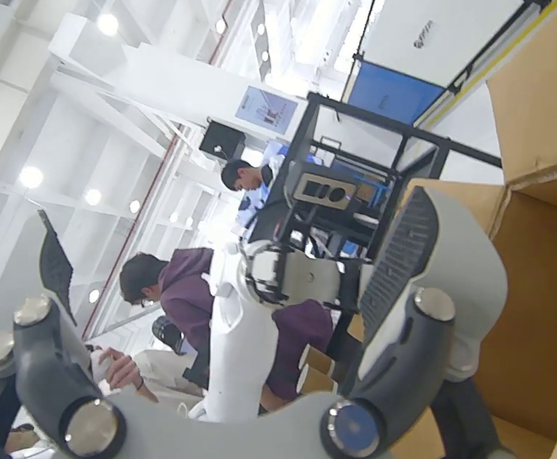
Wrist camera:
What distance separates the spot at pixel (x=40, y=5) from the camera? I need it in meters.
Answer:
2.695 m
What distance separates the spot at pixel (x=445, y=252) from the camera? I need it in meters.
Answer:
0.090 m
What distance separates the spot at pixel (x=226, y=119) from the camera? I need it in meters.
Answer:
3.394 m
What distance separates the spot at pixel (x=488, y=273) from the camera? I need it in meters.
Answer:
0.089 m
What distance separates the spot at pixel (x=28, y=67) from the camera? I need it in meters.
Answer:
2.757 m
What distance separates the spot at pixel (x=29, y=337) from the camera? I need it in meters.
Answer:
0.070 m
